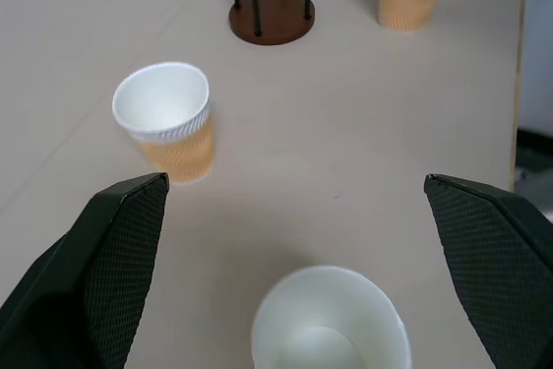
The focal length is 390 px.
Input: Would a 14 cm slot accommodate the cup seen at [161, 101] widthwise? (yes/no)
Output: Yes.
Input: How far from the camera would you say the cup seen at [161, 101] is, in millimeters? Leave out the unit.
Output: 330
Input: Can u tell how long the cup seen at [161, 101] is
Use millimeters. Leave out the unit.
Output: 94
